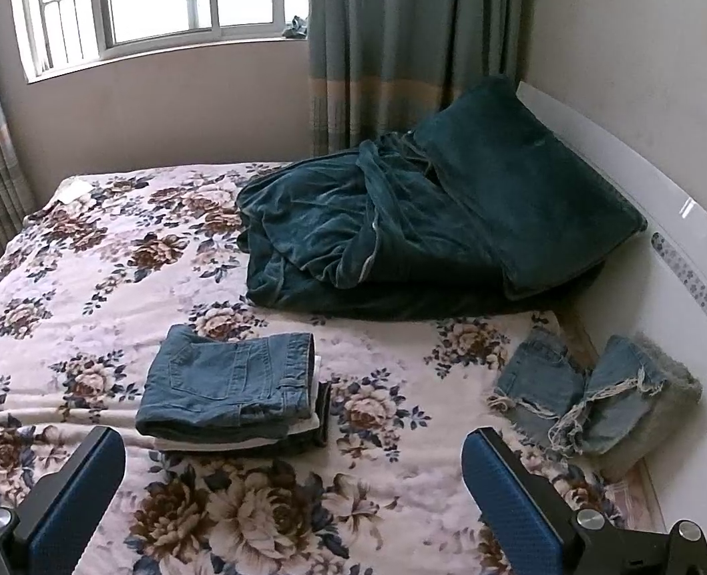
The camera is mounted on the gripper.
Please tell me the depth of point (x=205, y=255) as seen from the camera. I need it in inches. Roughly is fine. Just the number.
42
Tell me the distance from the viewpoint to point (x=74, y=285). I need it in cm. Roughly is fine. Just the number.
92
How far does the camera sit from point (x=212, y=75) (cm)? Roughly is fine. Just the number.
143
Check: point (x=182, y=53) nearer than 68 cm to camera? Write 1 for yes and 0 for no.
0
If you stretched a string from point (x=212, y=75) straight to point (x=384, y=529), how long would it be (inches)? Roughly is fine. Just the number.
64
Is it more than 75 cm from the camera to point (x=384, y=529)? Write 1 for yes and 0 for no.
0
